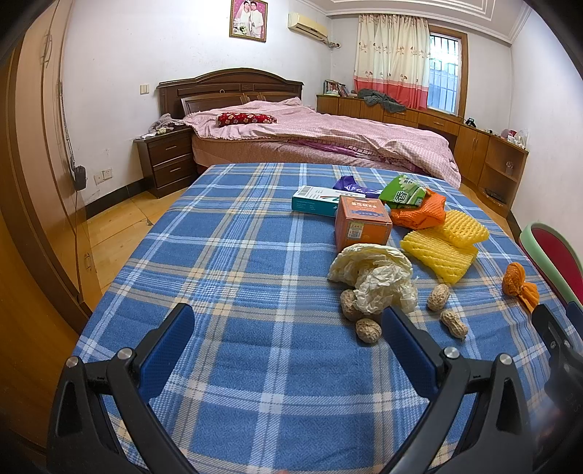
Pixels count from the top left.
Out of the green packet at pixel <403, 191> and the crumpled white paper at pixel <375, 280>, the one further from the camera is the green packet.
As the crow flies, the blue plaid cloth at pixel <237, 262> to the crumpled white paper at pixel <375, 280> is 12.2cm.
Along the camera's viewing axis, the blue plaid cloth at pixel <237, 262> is 20.1cm out.
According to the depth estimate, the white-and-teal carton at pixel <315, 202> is 26.2cm from the camera.
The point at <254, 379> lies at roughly 11.5cm from the camera.
